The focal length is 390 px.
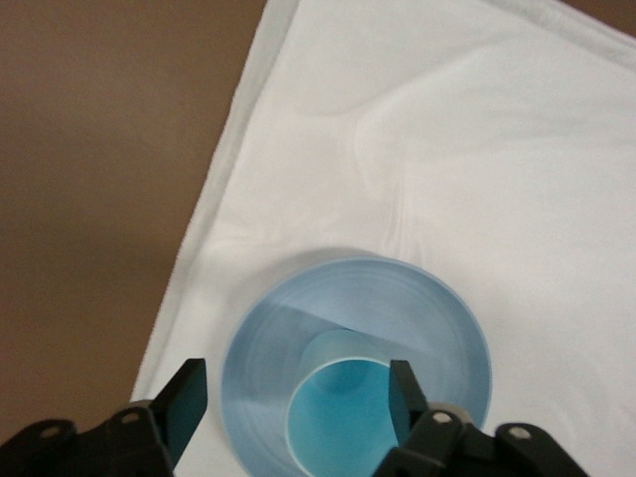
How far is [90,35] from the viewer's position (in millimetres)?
252

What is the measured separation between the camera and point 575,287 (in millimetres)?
303

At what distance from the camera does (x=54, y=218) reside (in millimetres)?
263

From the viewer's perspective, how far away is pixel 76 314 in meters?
0.27

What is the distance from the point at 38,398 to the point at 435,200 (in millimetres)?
321

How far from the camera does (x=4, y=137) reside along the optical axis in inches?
10.02

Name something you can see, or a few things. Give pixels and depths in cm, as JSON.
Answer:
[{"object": "plate", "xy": [447, 328], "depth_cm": 28.8}, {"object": "cup", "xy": [344, 417], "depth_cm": 27.0}]

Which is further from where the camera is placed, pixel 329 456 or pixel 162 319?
pixel 162 319

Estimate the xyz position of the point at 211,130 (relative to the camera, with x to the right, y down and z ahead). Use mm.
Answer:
(-76, -78, 266)

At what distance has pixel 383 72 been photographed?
26.9cm

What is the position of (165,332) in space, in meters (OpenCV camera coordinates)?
(-0.112, 0.065, 0.277)

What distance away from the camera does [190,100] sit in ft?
0.86

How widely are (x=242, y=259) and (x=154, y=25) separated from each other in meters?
0.17

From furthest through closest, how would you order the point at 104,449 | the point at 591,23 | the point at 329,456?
the point at 591,23, the point at 329,456, the point at 104,449

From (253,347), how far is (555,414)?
0.25m

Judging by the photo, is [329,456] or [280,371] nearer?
[329,456]

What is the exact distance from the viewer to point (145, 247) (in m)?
0.27

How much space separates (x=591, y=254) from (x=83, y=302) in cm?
38.3
